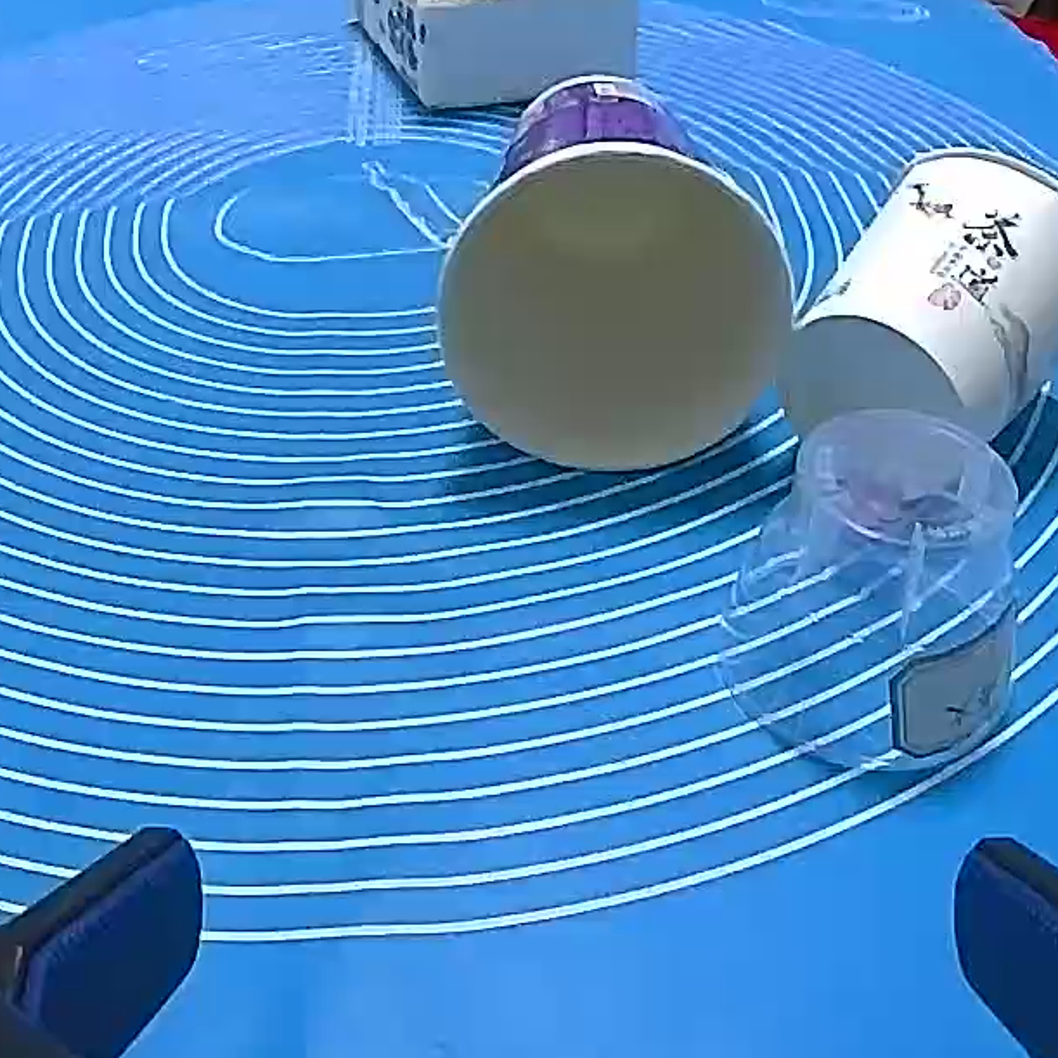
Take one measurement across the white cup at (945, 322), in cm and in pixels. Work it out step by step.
True size ≈ 5.5 cm
Endpoints: (849, 254), (1037, 387)
Apparent size = sqrt((1037 - 849)^2 + (387 - 254)^2) = 230 px
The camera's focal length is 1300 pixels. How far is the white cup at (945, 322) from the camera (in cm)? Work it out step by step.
Depth = focal length * true size / apparent size = 1300 * 5.5 / 230 = 31.1 cm
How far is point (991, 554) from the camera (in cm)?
23.1
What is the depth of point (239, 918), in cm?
21.2
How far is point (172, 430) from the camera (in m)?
0.320
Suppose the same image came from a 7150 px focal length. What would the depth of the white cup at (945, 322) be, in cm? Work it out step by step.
Depth = focal length * true size / apparent size = 7150 * 5.5 / 230 = 171.0 cm
